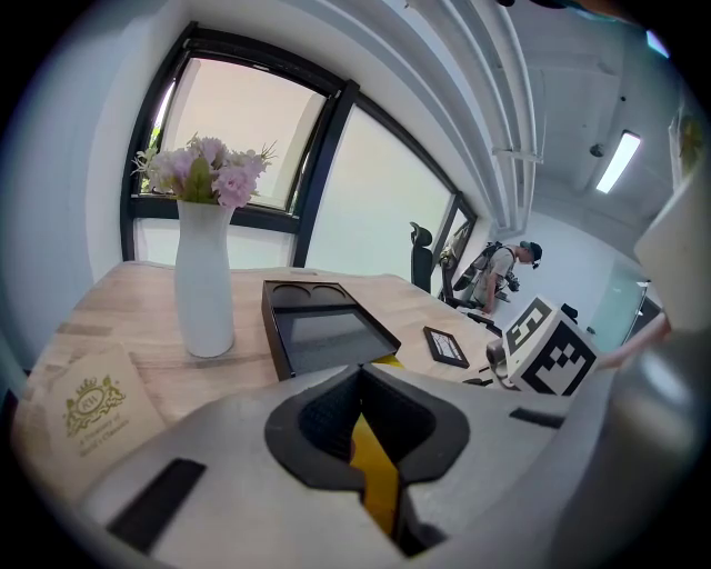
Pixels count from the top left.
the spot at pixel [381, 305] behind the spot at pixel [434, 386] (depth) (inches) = 21.7
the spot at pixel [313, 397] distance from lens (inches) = 2.5
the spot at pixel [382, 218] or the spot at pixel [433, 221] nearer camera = spot at pixel [382, 218]
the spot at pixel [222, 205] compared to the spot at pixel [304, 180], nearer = spot at pixel [222, 205]
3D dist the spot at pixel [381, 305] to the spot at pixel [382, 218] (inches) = 35.8
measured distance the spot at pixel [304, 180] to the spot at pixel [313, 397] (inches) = 38.5
